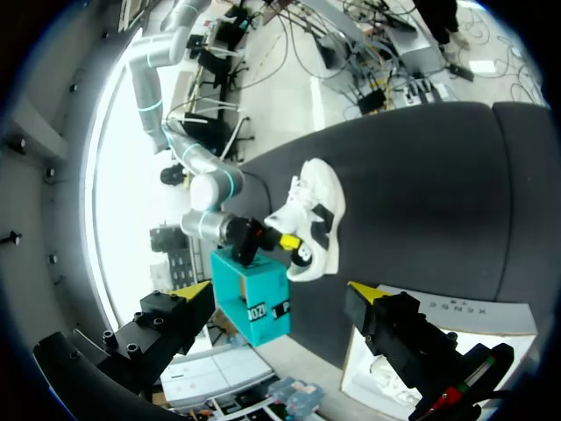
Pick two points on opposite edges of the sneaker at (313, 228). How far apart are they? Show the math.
Actual span ≈ 25.0 cm
Edge pixels: (292, 179), (332, 273)
Span in the image = √((332 − 292)² + (273 − 179)²) = 102 px
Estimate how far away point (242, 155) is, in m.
2.536
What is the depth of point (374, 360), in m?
0.298
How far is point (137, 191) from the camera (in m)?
2.397
